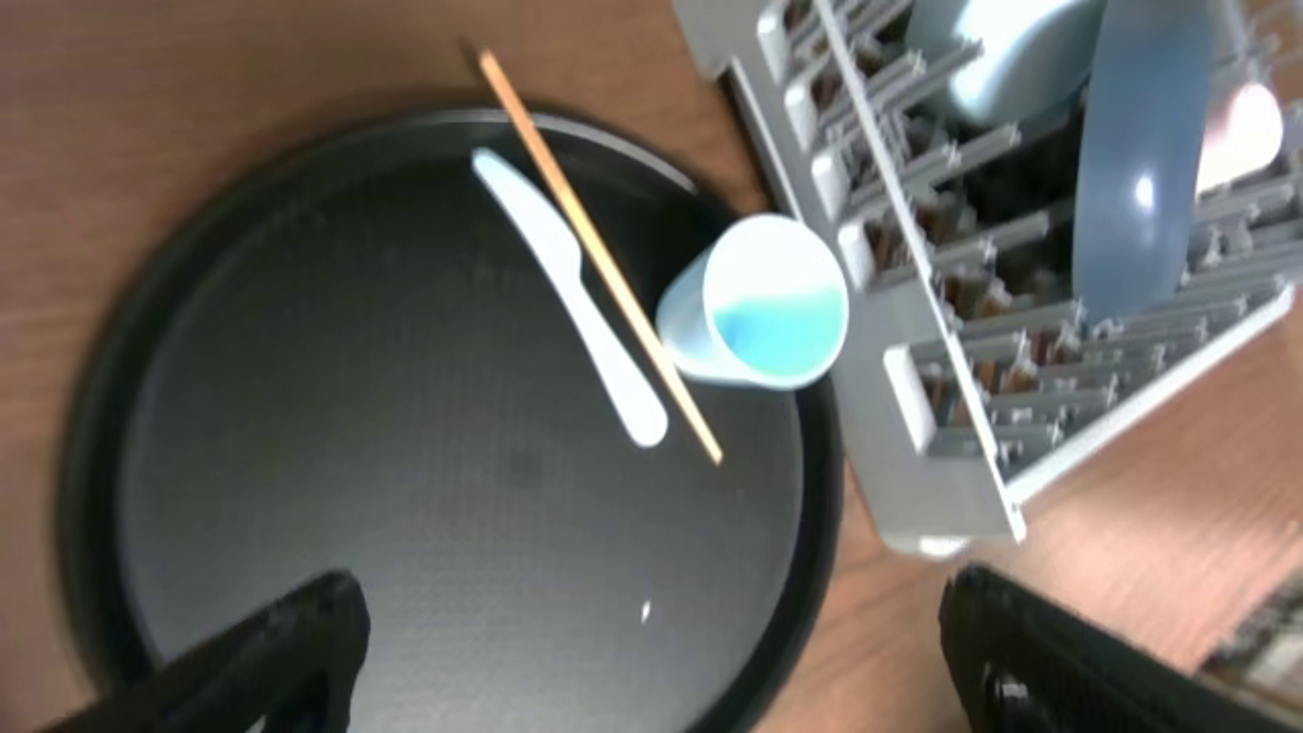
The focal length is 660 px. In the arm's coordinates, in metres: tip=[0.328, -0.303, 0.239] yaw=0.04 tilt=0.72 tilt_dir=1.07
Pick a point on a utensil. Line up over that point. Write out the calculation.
Utensil: at (540, 224)
Spot straight below the gripper: (444, 503)
Error right in the picture ≈ 0.039 m
Error up in the picture ≈ 0.140 m
Picture right, in the arm's axes = (cos(yaw), sin(yaw)) = (cos(0.04), sin(0.04)) = (0.999, 0.040)
Picture up, in the arm's axes = (-sin(yaw), cos(yaw)) = (-0.040, 0.999)
Move = error right × picture right + error up × picture up = 0.039 × (0.999, 0.040) + 0.140 × (-0.040, 0.999) = (0.033, 0.141) m
Goal = tip + move = (0.328, -0.303) + (0.033, 0.141) = (0.361, -0.162) m
Distance to move = √(0.033² + 0.141²) = 0.145 m
Already lined up (within 0.02 m)? 0.145 ≥ 0.02, so no
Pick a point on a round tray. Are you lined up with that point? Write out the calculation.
Round tray: at (347, 416)
Spot straight below the gripper: (444, 503)
Error right in the picture ≈ -0.045 m
Error up in the picture ≈ 0.039 m
Picture right, in the arm's axes = (cos(yaw), sin(yaw)) = (cos(0.04), sin(0.04)) = (0.999, 0.040)
Picture up, in the arm's axes = (-sin(yaw), cos(yaw)) = (-0.040, 0.999)
Move = error right × picture right + error up × picture up = -0.045 × (0.999, 0.040) + 0.039 × (-0.040, 0.999) = (-0.047, 0.037) m
Goal = tip + move = (0.328, -0.303) + (-0.047, 0.037) = (0.281, -0.266) m
Distance to move = √((-0.047)² + 0.037²) = 0.060 m
Lined up (within 0.02 m)? 0.060 ≥ 0.02, so no
